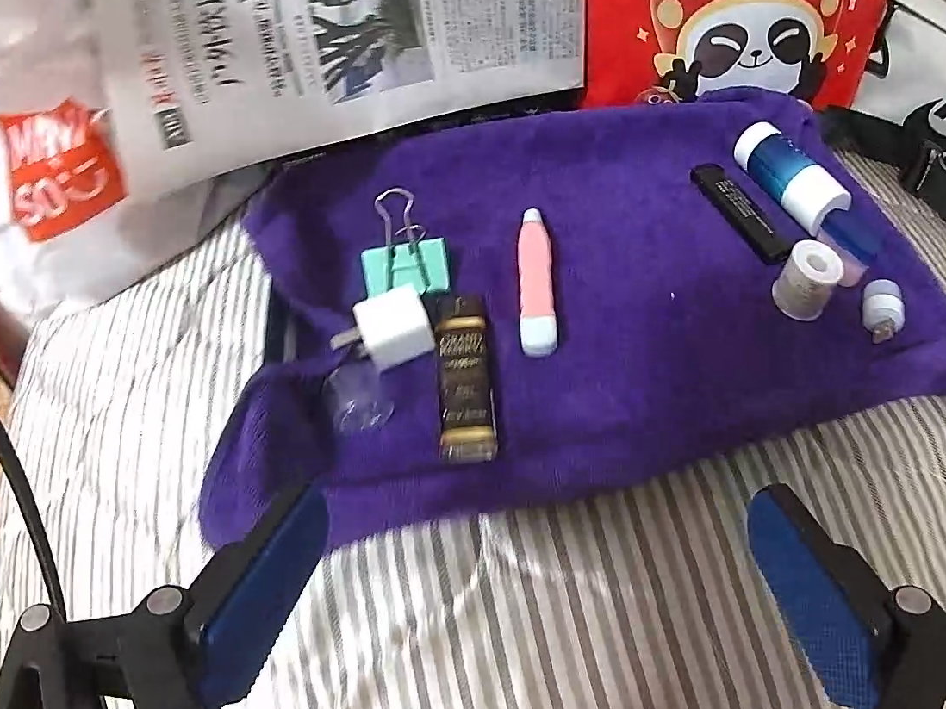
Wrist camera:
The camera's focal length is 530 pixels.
Operator: Cutting away the image from the bottom up, is the tape roll @ (x=805, y=278) gone before the black-gold bar @ (x=467, y=388)?
Robot: no
Operator: If I poke the right side of the black-gold bar @ (x=467, y=388), as seen in the image, does it move closer to the blue-white bottle @ (x=788, y=169)?
Robot: no
Operator: Would it be wrong to deny that the green binder clip @ (x=407, y=264) is to the right of the tape roll @ (x=805, y=278), from the camera's perspective?
Robot: no
Operator: If the left half of the photo were blacked out, could you still see the blue-white bottle @ (x=788, y=169)?
Robot: yes
Operator: Consider two statements: the black stick @ (x=741, y=212) is to the right of the green binder clip @ (x=407, y=264), and the black stick @ (x=741, y=212) is to the left of the green binder clip @ (x=407, y=264). Which statement fails, the second claim or the first claim?
Robot: the second claim
